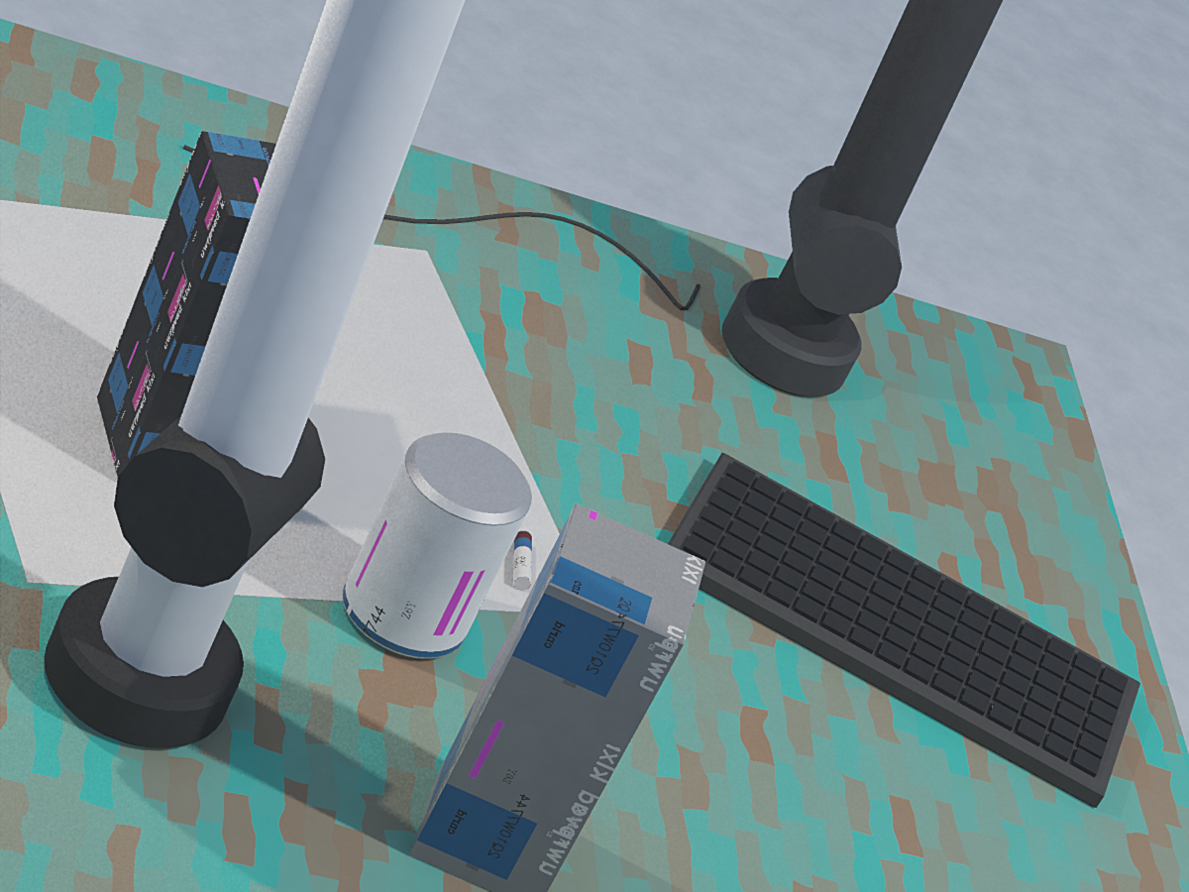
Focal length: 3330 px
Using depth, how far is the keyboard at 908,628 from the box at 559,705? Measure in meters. 0.43
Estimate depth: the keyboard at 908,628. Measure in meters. 2.03
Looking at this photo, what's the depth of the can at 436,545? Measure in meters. 1.80
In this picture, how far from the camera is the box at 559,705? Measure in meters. 1.66
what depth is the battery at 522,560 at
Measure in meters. 1.94
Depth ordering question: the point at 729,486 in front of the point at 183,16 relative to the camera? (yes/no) yes
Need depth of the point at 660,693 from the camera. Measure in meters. 1.91
